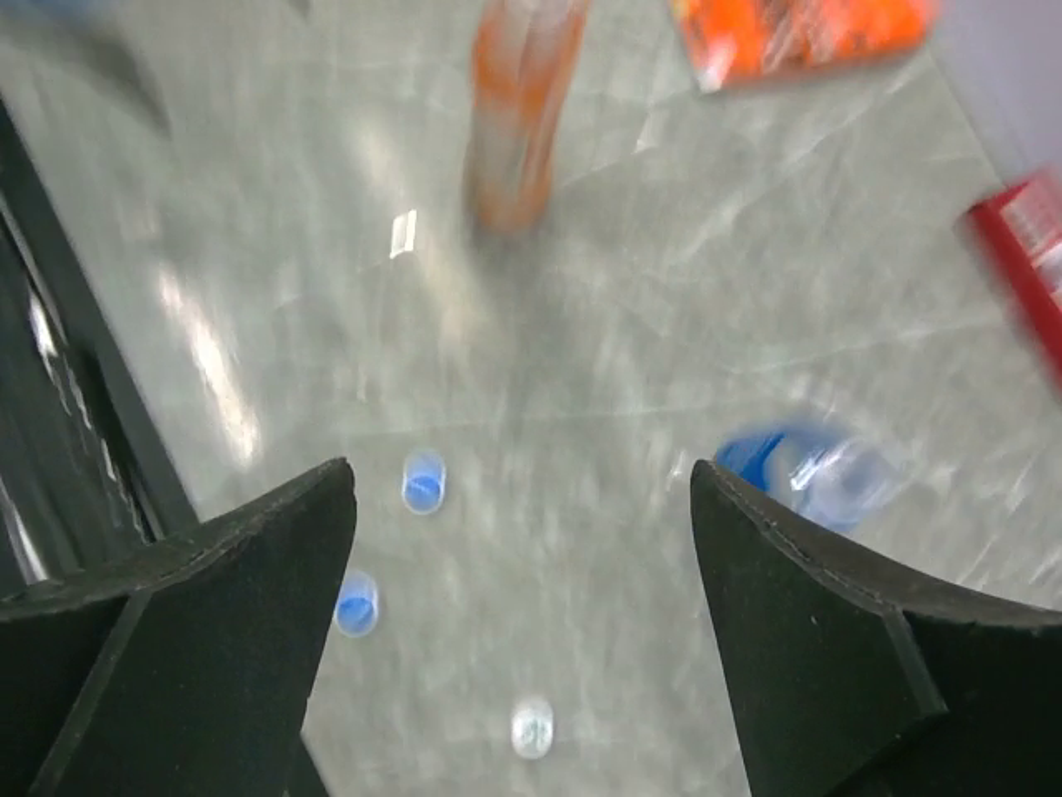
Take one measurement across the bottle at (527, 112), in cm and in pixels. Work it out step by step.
Physical size ≈ 4.7 cm
Edge pixels: (474, 101), (558, 119)
Size in pixels = sqrt((558 - 474)^2 + (119 - 101)^2) = 86 px
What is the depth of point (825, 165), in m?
0.539
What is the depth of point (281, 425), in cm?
45.2
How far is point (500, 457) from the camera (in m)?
0.471
